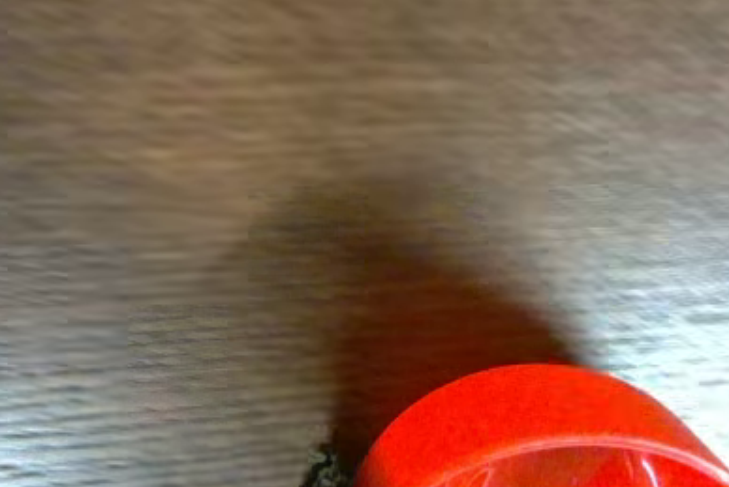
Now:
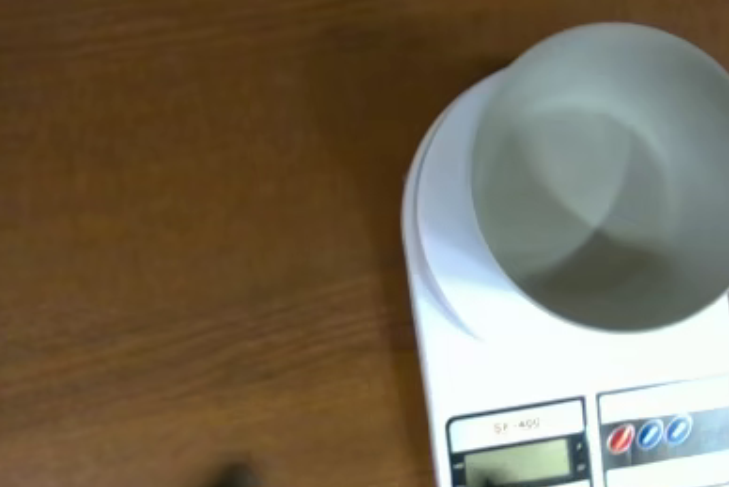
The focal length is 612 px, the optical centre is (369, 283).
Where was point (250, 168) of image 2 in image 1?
out of view
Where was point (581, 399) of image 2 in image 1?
out of view
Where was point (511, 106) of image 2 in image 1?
out of view
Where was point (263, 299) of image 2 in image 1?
out of view
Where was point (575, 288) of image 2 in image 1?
out of view
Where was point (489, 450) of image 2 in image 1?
out of view
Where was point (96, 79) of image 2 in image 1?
out of view
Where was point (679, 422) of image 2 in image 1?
out of view
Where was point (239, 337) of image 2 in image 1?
out of view
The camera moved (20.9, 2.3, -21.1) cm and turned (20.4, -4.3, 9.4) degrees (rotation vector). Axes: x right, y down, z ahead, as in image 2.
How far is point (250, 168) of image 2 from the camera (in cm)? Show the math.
Same point in image 1: out of view, so can't triangulate
Depth: about 30.9 cm
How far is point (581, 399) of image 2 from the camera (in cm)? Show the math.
Same point in image 1: out of view, so can't triangulate
Depth: about 29.0 cm
